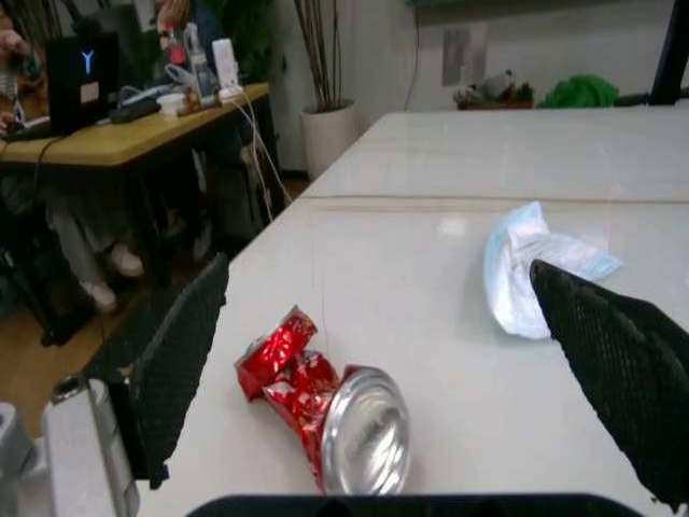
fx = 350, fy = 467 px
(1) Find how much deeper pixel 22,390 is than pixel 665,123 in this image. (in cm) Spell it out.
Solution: Ninety-three centimetres.
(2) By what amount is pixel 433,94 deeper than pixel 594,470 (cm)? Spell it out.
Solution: Two hundred three centimetres.
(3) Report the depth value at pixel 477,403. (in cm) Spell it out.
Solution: Twenty-two centimetres.
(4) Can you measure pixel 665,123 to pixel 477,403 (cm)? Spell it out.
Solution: Fifty-five centimetres.
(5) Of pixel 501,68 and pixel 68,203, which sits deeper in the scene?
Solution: Pixel 501,68.
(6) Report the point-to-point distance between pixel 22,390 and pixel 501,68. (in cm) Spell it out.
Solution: Two hundred sixty-five centimetres.
